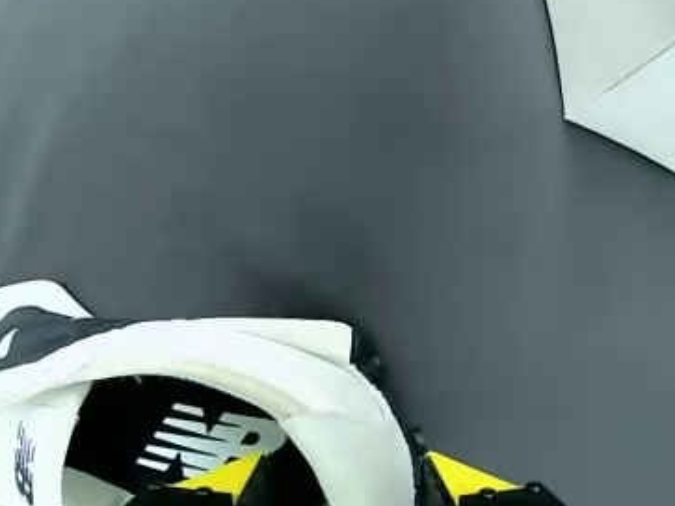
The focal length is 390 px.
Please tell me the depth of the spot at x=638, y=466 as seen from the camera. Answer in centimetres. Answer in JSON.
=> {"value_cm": 17.2}
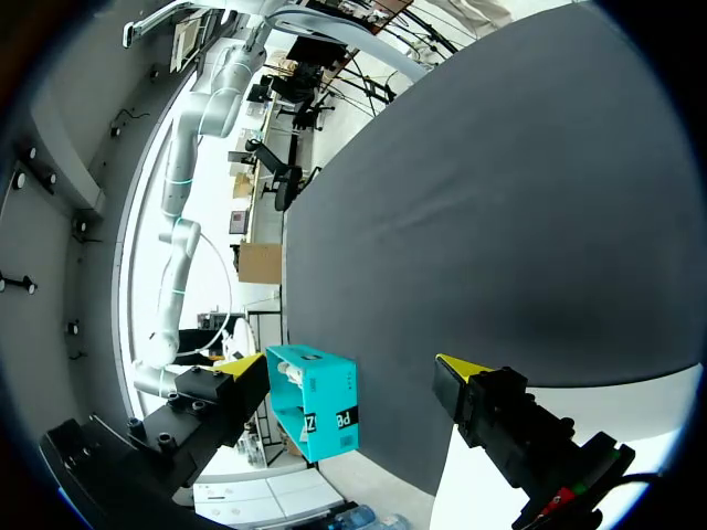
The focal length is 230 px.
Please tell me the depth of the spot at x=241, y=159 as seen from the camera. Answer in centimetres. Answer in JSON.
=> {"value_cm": 296.9}
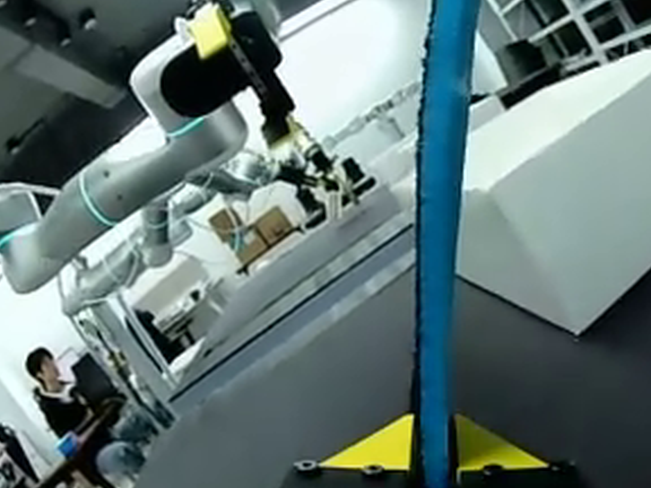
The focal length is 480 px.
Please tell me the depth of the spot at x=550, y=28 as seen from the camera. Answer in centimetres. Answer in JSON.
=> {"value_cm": 369.4}
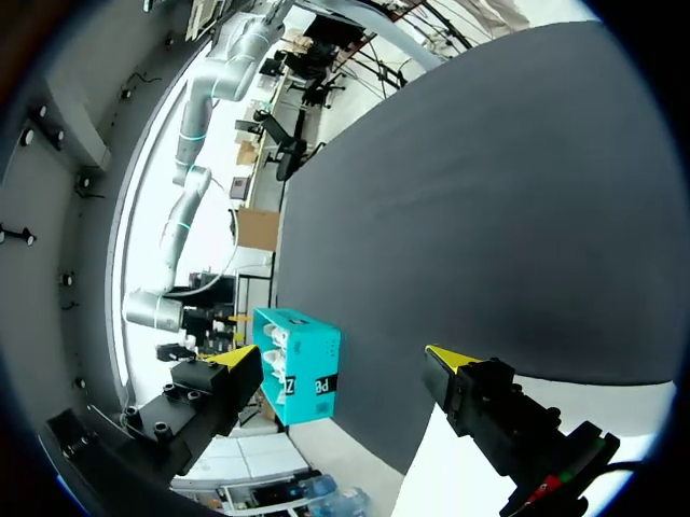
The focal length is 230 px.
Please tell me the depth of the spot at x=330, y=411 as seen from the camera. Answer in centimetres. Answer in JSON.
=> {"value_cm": 57.3}
